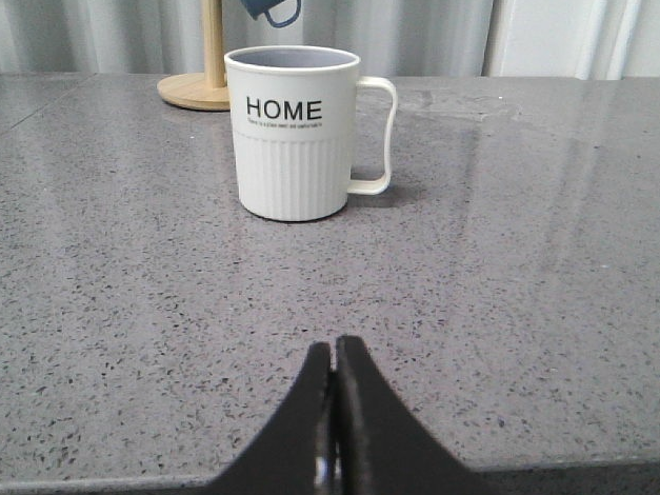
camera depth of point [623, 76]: 784 millimeters
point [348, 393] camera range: 90 millimeters
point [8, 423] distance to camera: 192 millimeters
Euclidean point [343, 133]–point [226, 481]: 275 millimeters
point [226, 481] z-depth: 67 millimeters
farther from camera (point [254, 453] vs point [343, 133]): point [343, 133]
